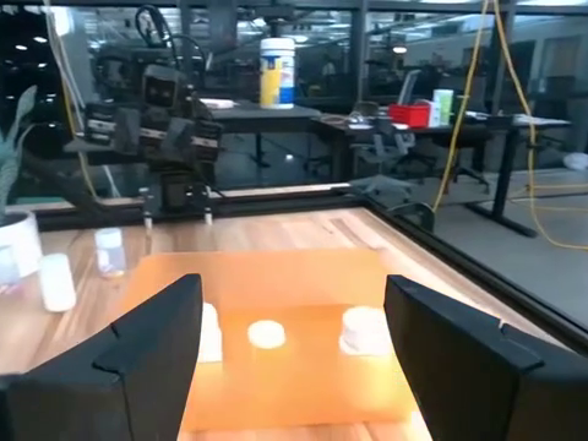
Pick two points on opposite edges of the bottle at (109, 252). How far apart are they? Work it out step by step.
Real size ≈ 6.7 cm
Opposite edges: (107, 228), (112, 277)
Size in pixels = sqrt((112 - 107)^2 + (277 - 228)^2) = 49 px
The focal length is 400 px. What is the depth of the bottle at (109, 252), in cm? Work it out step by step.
Distance = focal length * real size / size in pixels = 400 * 6.7 / 49 = 54.7 cm
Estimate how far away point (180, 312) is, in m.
0.08
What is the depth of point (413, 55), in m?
3.73
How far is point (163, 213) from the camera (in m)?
0.73
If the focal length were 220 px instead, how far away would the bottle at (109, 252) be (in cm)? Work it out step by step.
Distance = focal length * real size / size in pixels = 220 * 6.7 / 49 = 30.1 cm
